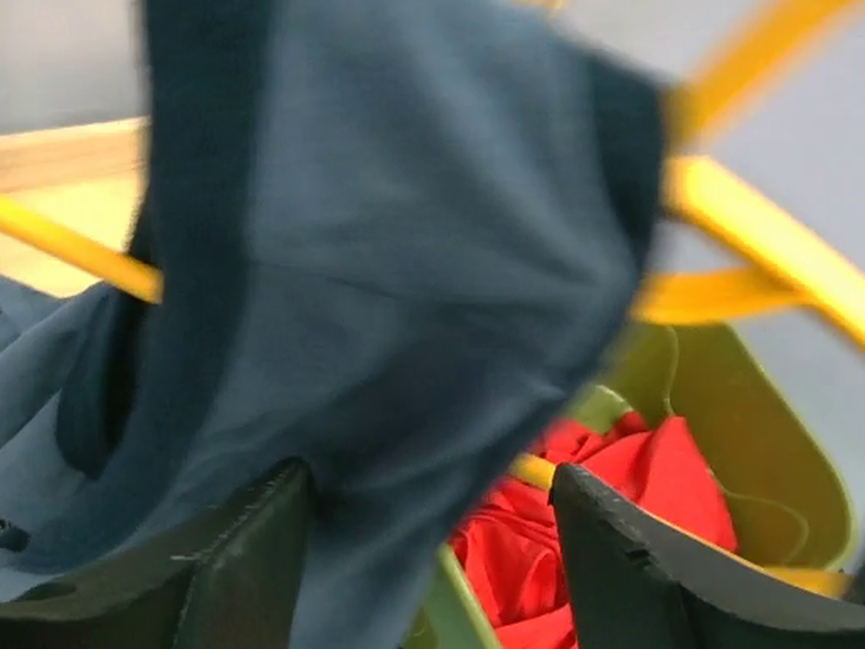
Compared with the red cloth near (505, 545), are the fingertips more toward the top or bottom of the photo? top
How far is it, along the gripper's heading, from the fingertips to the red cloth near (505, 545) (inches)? 5.6 inches
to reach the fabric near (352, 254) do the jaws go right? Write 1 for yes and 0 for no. 0
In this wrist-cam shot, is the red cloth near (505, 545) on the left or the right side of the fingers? right
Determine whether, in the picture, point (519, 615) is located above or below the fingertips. below
